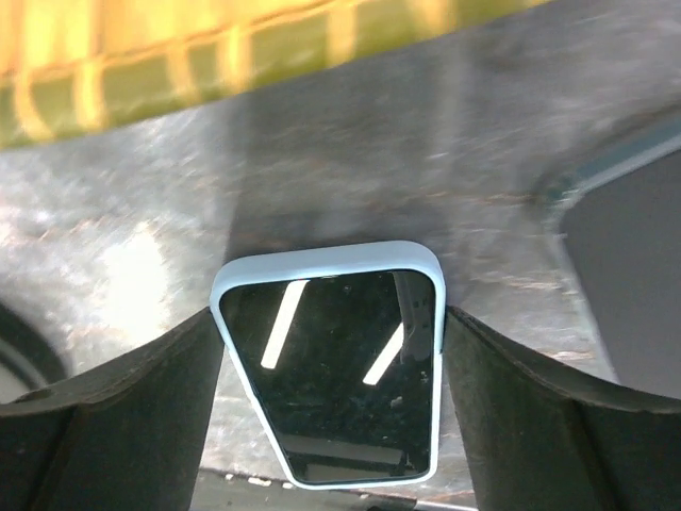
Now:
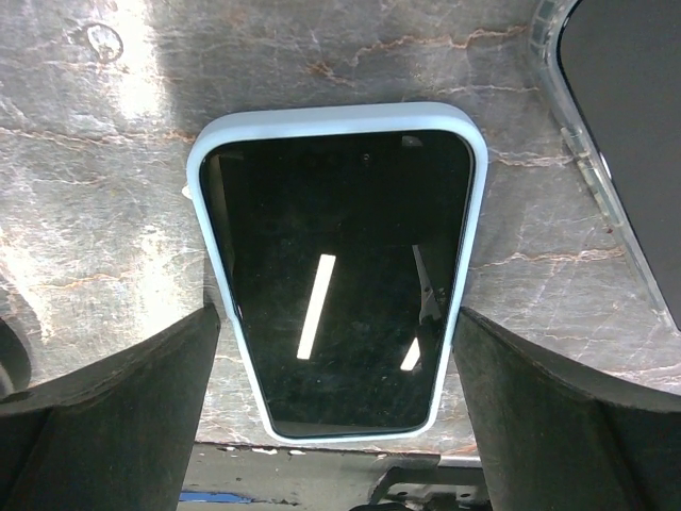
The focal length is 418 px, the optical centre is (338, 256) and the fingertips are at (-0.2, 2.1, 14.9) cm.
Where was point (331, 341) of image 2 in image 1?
[335, 411]
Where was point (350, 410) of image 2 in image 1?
[357, 460]
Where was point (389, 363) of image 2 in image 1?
[388, 426]
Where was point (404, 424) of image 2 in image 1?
[405, 472]
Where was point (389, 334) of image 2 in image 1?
[384, 406]
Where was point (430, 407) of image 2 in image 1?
[429, 458]
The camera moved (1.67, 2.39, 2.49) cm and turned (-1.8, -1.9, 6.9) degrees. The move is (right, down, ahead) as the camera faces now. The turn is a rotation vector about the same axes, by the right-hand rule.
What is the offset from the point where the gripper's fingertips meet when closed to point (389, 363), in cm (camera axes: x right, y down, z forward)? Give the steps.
In image 1: (388, 426)
Lens distortion: small
Without the rotation = (388, 426) rotated by (1.8, 1.9, -6.9) degrees = (421, 404)
Parallax in y = 404 - 363 = 41 px
Pixels from centre = 404 - 256 = 148 px
Depth = (focal length * move down - pixels from centre * move ahead) / parallax = (418 * 2.39 - 148 * 2.49) / 41 = (999.02 - 368.52) / 41 = 630.5 / 41 = 15.4 cm
Right of the camera = (x - centre x) * depth / focal length = (389 - 338) * 15.4 / 418 = 1.9 cm
Down from the camera = (y - centre y) * depth / focal length = (363 - 256) * 15.4 / 418 = 3.9 cm
Offset = (right, down, depth) - fingertips = (1.9, 3.9, 15.4) - (-0.2, 2.1, 14.9) = (2.1, 1.8, 0.5) cm
Between the fingers? maybe
